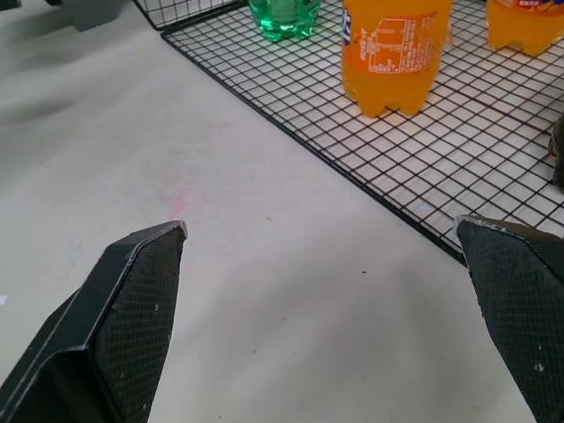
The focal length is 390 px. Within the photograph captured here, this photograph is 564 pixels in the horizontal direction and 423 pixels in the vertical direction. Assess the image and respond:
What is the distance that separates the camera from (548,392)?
6.8cm

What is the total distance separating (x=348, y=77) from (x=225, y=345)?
0.625ft

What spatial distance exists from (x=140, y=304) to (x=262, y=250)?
13.5cm

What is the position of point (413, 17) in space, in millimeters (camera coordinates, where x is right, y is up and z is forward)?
(72, 107, 214)

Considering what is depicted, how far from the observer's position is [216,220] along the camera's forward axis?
8.82 inches

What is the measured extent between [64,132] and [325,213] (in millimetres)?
215

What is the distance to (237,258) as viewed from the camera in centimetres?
20.4

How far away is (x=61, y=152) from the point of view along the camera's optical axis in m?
0.28

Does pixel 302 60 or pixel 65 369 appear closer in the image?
pixel 65 369

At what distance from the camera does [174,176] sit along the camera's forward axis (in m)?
0.25

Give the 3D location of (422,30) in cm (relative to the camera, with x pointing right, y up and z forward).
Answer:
(7.9, 10.3, 22.0)

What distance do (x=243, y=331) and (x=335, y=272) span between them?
0.172ft

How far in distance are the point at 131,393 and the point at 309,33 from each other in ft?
1.15

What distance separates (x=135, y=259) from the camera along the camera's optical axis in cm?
7.3

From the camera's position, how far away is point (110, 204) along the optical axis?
243 mm

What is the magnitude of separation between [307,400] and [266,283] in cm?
5.9

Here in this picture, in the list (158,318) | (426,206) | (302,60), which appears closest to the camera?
(158,318)

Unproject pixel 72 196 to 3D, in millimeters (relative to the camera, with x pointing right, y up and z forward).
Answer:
(-135, 10, 251)

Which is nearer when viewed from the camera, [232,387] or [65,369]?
[65,369]

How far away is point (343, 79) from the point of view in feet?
0.91

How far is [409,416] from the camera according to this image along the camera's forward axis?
14.2 cm

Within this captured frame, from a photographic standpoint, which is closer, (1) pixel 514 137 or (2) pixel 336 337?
(2) pixel 336 337

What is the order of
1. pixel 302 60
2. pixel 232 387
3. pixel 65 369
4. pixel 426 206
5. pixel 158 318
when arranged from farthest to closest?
pixel 302 60 → pixel 426 206 → pixel 232 387 → pixel 158 318 → pixel 65 369
